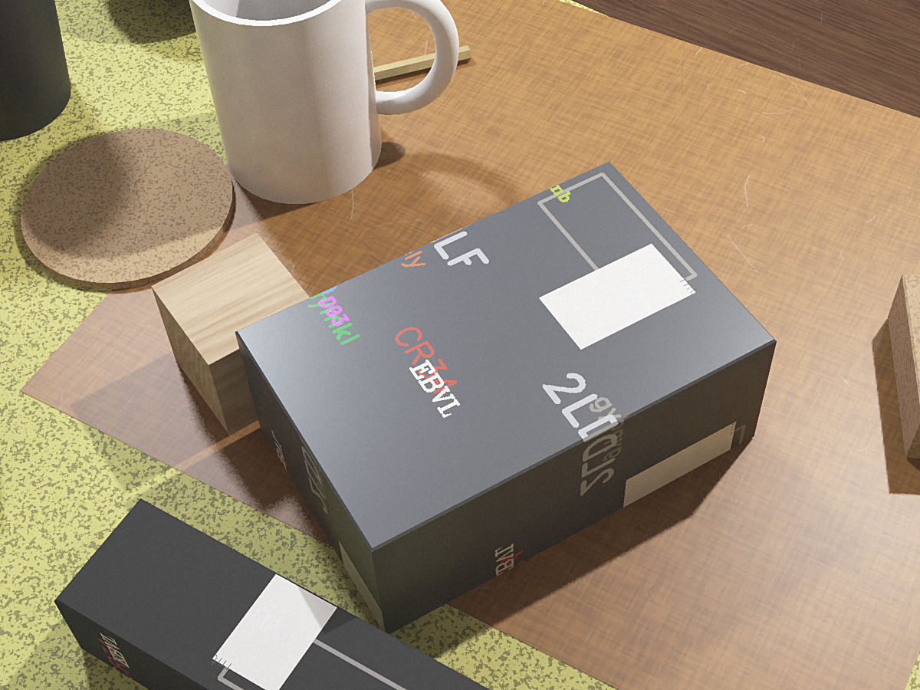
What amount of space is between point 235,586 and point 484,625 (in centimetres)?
8.8

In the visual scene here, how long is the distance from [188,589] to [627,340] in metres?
0.17

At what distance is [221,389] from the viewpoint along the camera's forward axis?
50.5cm

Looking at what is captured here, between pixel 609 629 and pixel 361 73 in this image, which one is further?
pixel 361 73

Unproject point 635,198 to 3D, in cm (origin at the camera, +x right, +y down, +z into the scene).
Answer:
(6.5, -5.4, 51.3)

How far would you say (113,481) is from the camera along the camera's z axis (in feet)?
1.70

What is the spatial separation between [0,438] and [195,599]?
13.4cm

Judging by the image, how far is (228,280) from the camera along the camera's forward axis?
0.52 metres

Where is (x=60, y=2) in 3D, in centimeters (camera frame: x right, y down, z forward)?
(-19.9, -17.1, 69.1)

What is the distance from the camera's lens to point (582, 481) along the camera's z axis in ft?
1.54

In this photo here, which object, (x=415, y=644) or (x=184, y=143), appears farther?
(x=184, y=143)

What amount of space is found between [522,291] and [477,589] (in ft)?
0.35

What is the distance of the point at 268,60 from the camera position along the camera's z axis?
536 millimetres

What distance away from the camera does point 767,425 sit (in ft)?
1.71

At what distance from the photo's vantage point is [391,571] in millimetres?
443

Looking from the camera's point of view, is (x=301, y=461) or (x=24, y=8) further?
(x=24, y=8)

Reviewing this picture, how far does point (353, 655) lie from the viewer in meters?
0.43
